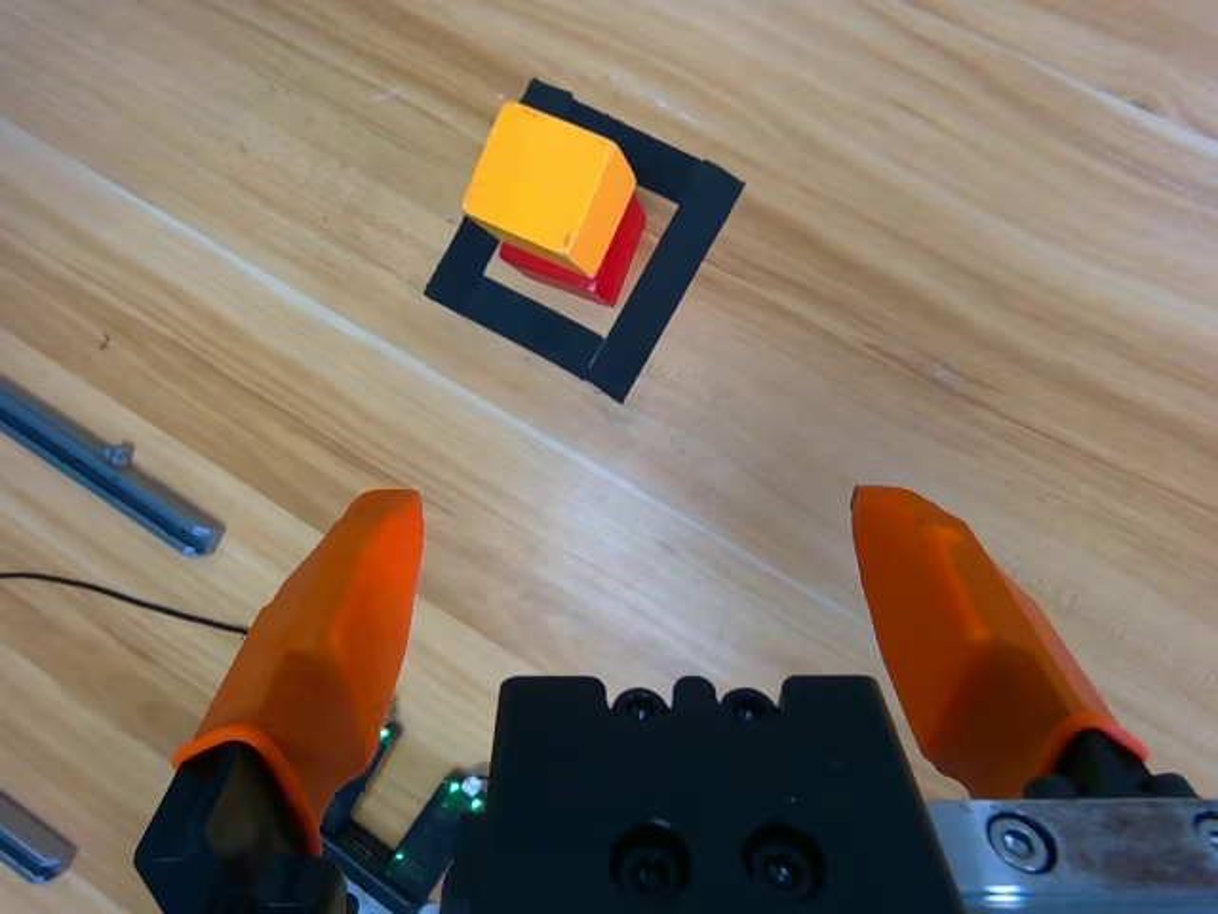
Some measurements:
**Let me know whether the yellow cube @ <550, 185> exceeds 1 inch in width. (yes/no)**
yes

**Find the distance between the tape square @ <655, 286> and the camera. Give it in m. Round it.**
roughly 0.31 meters

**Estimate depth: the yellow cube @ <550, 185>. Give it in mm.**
roughly 235 millimeters

